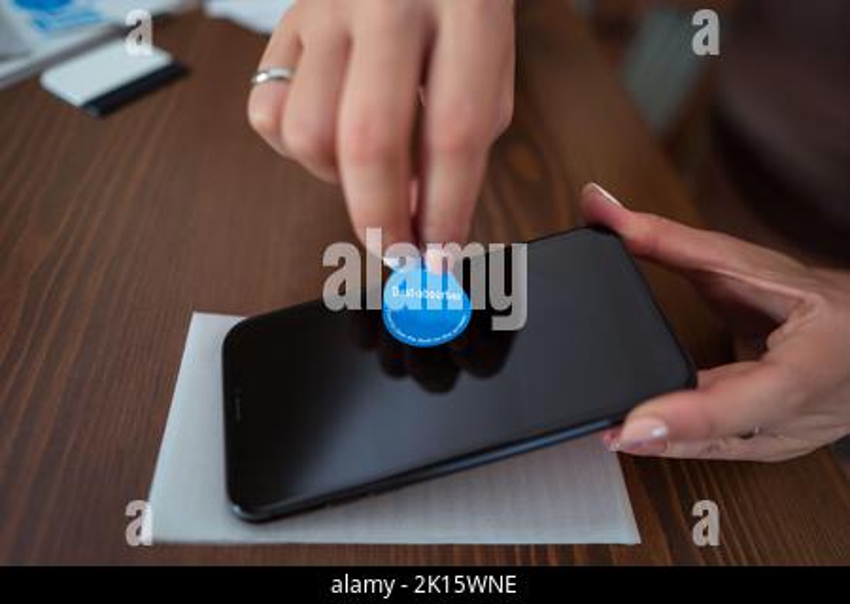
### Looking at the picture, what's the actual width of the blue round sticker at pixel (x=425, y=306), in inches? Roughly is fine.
1 inch.

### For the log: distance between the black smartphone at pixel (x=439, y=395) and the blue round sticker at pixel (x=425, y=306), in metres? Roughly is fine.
0.03 metres.

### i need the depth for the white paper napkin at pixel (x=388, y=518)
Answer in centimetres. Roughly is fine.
31 centimetres.

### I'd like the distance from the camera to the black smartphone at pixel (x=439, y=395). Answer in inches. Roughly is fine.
13 inches.

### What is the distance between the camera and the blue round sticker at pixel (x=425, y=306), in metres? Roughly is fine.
0.34 metres.

